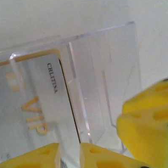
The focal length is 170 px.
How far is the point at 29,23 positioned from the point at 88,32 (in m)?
0.077

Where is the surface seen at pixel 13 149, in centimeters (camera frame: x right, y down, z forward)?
(-5.5, 5.1, 12.4)

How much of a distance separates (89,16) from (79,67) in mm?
61

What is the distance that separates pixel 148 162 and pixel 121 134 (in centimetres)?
2.1

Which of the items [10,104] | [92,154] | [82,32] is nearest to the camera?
[92,154]

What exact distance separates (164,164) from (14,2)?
0.136 meters

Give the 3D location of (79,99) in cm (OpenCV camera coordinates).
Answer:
(-0.5, 1.7, 18.2)

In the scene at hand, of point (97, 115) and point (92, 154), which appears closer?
point (92, 154)

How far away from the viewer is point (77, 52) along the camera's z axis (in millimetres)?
177

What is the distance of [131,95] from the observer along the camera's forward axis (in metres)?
0.290

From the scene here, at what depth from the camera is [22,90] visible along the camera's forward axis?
0.127 meters

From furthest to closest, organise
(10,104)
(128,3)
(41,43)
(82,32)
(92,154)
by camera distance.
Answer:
(128,3), (82,32), (41,43), (10,104), (92,154)

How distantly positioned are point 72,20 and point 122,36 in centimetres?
10.9

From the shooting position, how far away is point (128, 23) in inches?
10.53

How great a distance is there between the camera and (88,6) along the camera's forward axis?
189 mm

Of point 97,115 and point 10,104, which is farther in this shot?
point 97,115

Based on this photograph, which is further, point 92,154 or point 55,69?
point 55,69

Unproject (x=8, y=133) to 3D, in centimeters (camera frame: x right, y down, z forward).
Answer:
(-5.7, 3.8, 12.0)

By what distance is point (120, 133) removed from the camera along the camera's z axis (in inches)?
3.93

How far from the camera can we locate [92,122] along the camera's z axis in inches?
8.08

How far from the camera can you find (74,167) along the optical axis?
18.2cm

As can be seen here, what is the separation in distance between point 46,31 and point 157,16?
1.019 ft

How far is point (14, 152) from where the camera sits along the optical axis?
0.125 m
